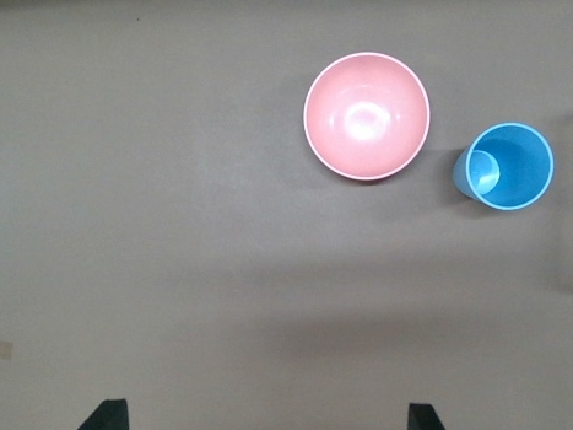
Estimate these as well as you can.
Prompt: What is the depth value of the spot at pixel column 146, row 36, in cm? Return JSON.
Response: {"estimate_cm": 58.5}

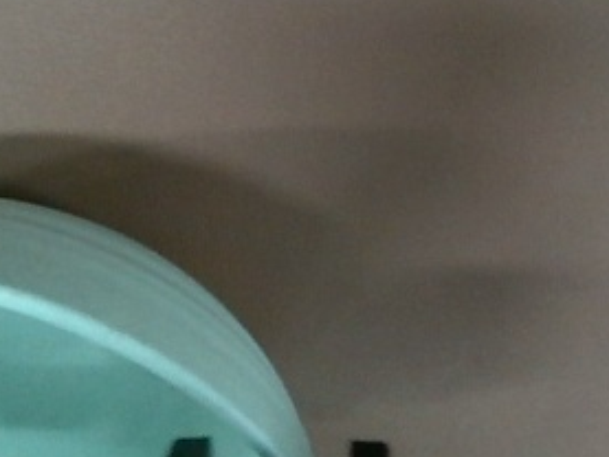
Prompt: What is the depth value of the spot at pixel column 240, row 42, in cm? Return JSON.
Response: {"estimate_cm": 14.9}

